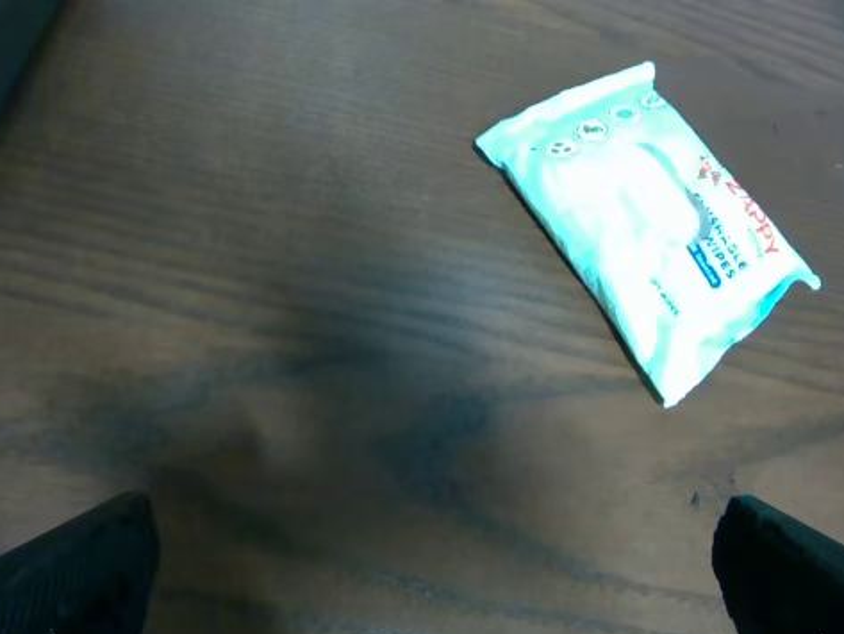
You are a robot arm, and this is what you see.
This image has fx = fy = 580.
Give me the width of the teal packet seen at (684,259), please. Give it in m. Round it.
0.06m
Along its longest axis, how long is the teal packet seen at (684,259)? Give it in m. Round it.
0.12m
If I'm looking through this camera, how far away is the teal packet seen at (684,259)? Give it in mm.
204mm
